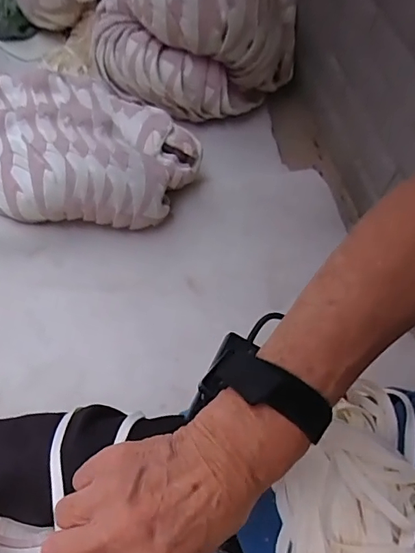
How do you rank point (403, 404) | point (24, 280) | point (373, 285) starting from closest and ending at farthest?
point (373, 285) → point (403, 404) → point (24, 280)

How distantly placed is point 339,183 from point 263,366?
3.149 feet

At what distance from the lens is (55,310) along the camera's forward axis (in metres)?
0.838

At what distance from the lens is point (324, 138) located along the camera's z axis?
1141 millimetres

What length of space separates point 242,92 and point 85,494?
1136 mm

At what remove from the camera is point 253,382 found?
0.826ft

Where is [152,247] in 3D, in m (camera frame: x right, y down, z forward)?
(-0.111, -0.043, 0.939)

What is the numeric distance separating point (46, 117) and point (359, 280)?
30.59 inches

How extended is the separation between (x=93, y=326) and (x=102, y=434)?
49.3 centimetres

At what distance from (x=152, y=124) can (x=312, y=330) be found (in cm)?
75.4

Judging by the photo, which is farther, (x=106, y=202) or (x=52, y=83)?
(x=52, y=83)

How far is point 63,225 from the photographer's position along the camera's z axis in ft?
3.023

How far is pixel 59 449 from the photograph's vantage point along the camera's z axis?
13.48 inches

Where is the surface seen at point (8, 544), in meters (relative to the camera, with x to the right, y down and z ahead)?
(-0.129, 0.174, 0.273)

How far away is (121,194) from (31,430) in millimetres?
519

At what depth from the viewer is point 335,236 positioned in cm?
97.3

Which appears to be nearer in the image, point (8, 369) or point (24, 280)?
point (8, 369)

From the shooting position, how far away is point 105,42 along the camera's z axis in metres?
1.186

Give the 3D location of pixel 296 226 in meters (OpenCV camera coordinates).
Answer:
(0.161, -0.080, 0.988)

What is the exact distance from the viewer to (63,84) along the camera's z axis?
3.296 ft

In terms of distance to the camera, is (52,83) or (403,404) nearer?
(403,404)

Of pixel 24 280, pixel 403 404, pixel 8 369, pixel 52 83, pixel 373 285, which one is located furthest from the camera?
pixel 52 83

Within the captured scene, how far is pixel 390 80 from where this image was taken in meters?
0.937
